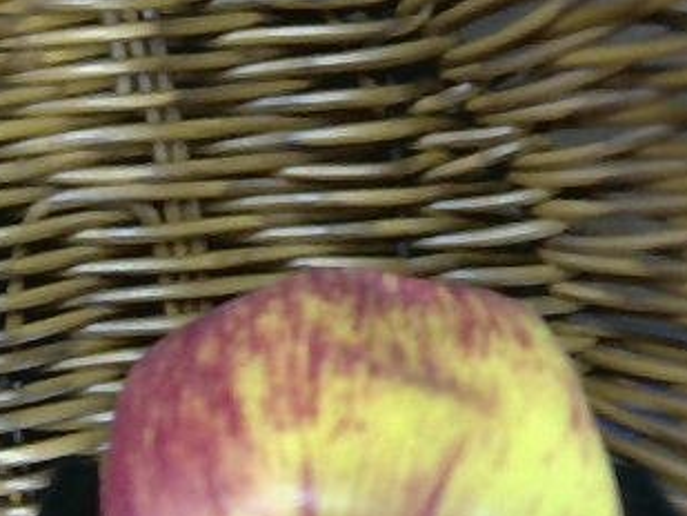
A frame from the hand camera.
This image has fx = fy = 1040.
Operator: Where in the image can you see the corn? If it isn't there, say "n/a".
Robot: n/a
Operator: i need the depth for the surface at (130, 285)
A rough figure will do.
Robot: 168 mm.
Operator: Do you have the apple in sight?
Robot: Yep.
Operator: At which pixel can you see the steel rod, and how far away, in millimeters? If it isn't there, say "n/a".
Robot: n/a
